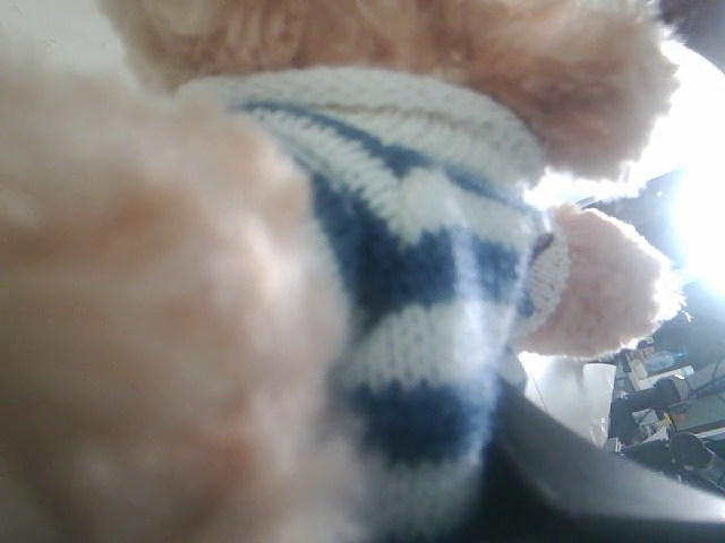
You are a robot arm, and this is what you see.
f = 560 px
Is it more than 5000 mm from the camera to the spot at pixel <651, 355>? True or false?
False
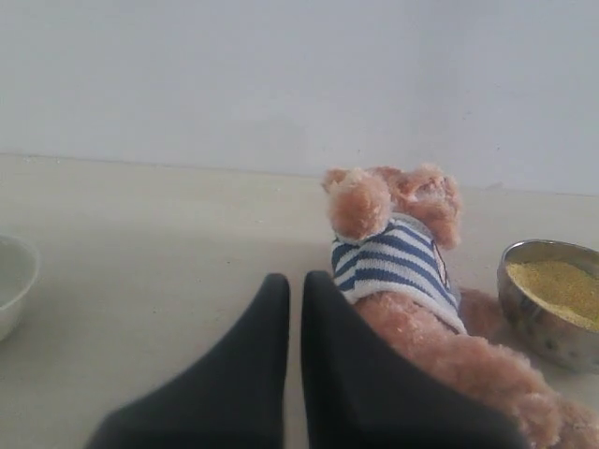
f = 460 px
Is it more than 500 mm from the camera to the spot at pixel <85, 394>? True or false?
False
